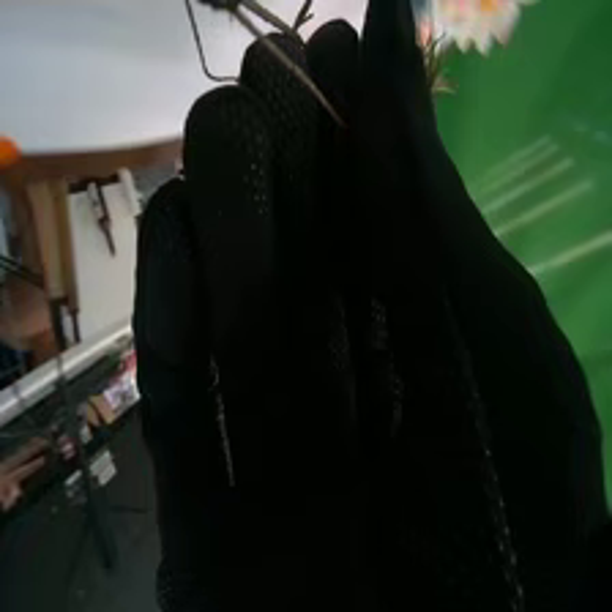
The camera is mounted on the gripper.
**Question:** Judging from the image, how far is the spot at 83,159 from the spot at 28,170, in centimetres?
**Answer:** 2

**Question:** camera to the spot at 83,159 distance pls
(in centimetres)
**Answer:** 15

**Question:** Estimate the distance from the camera to the spot at 28,170. (in centimetres)
**Answer:** 13

